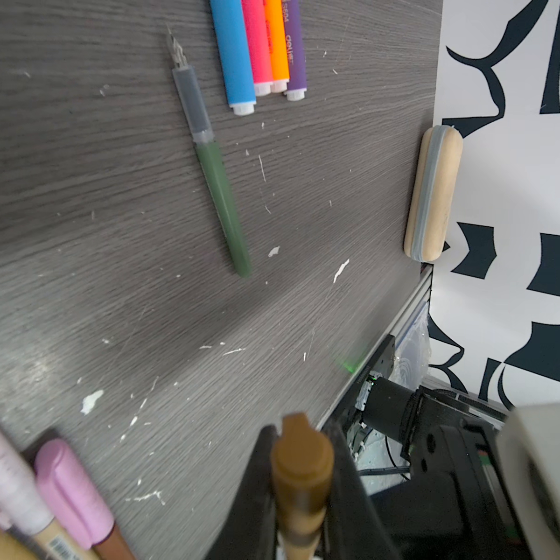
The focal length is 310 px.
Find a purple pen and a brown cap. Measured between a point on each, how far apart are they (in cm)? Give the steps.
Purple pen: pixel (297, 86), depth ≈ 20.0 cm
Brown cap: pixel (303, 448), depth ≈ 6.1 cm
Gap in the image plane ≈ 14.1 cm
Depth gap = 20.0 − 6.1 = 13.9 cm
Total distance = √(gap in the image plane² + depth gap²) = √(14.1² + 13.9²) = 19.8 cm
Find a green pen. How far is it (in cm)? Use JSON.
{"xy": [185, 76], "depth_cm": 14.7}
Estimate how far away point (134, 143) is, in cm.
14.2
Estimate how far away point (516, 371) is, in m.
0.612
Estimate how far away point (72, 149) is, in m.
0.124
